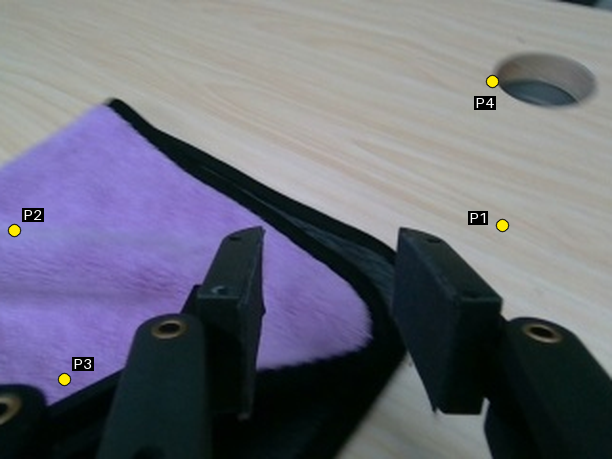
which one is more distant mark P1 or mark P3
Mark P1.
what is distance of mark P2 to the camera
17.8 cm.
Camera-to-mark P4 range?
23.2 cm.
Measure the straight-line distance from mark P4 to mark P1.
10.0 cm.
